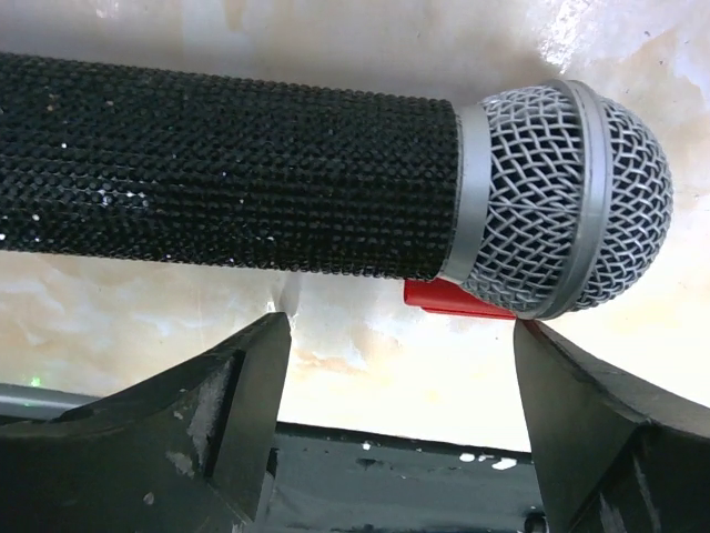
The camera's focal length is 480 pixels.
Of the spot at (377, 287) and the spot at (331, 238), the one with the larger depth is the spot at (377, 287).
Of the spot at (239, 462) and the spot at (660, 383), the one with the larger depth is the spot at (660, 383).
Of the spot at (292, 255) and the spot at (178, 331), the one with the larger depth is the spot at (178, 331).
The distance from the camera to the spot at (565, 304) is 9 centimetres.
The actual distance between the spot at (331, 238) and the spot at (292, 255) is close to 1 centimetre.
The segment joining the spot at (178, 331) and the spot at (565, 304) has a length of 12 centimetres.
